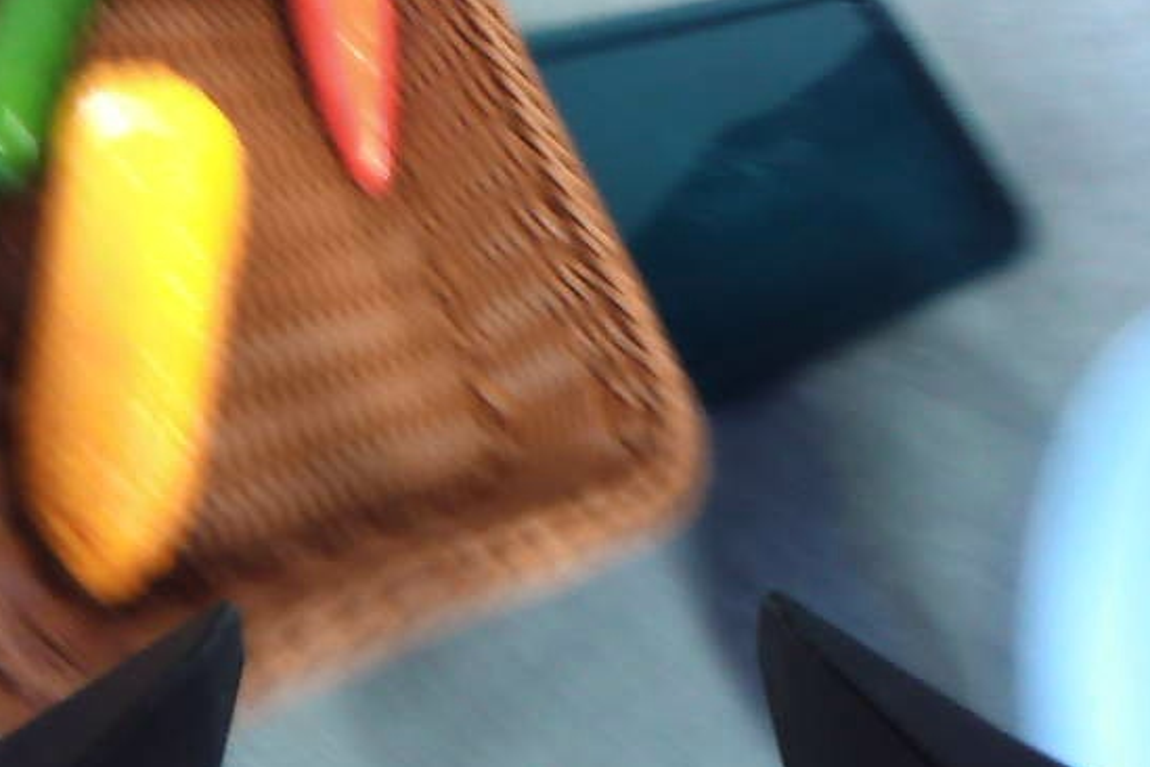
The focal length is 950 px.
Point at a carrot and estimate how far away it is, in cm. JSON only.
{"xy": [338, 19], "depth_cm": 30.7}
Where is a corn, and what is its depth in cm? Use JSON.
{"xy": [133, 311], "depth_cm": 23.7}
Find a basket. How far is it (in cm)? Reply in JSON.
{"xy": [528, 415], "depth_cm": 30.1}
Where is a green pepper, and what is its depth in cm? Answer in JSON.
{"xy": [28, 49], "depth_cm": 27.0}
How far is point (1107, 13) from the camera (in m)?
0.574
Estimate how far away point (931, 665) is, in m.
0.345
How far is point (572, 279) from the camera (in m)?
0.289
